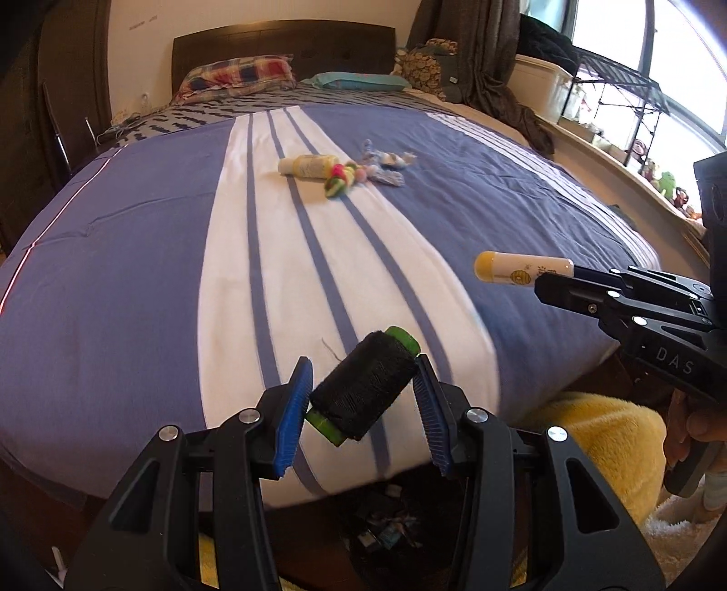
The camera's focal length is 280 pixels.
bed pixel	(136, 273)
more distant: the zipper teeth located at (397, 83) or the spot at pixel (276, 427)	No zipper teeth visible
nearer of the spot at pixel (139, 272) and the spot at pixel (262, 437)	The spot at pixel (262, 437)
